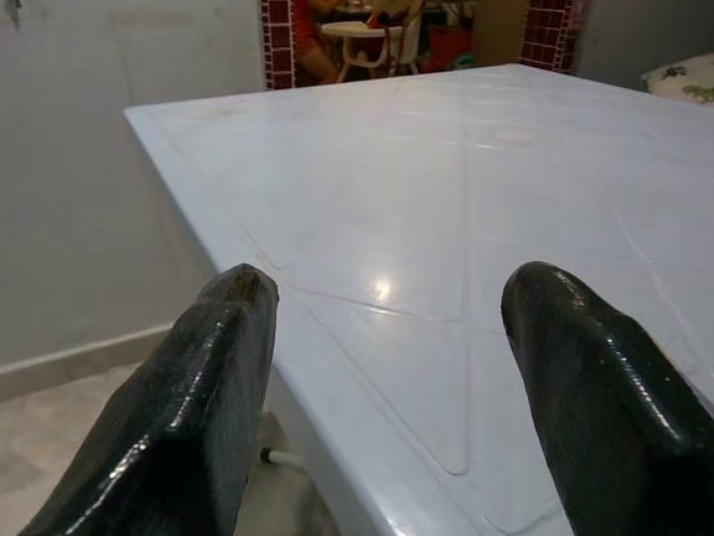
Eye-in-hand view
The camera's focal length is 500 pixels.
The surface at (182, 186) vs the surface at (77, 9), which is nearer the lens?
The surface at (182, 186).
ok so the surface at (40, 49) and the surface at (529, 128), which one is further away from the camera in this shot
The surface at (40, 49).
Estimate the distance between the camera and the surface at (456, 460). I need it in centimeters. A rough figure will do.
Roughly 19 centimetres.
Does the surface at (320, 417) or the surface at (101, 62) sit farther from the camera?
The surface at (101, 62).
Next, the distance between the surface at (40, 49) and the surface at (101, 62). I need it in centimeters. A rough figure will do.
Roughly 11 centimetres.
